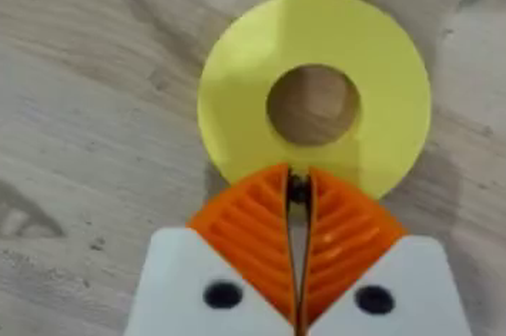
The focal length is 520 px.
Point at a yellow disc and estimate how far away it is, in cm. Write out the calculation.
Position in the image: (310, 29)
Edges: (201, 78), (429, 103)
Size in the image = sqrt((429 - 201)^2 + (103 - 78)^2) = 229 px
Actual size ≈ 9.0 cm
Distance = focal length * actual size / size in the image = 520 * 9.0 / 229 = 20.4 cm
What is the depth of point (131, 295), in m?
0.242
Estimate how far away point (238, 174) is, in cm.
19.5
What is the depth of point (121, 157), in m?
0.220
